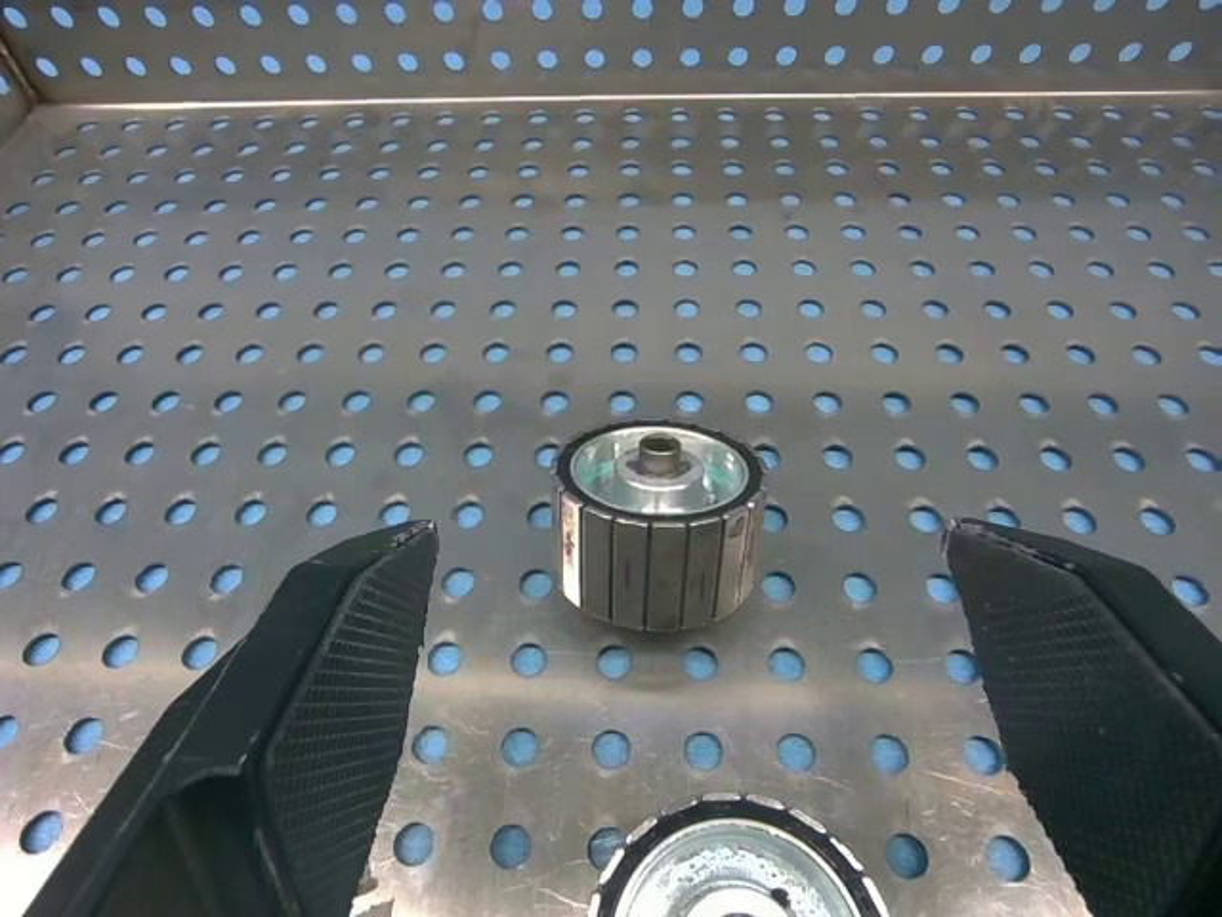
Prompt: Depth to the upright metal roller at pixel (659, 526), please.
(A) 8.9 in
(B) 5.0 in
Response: B

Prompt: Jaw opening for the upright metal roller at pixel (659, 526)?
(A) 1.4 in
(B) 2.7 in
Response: A

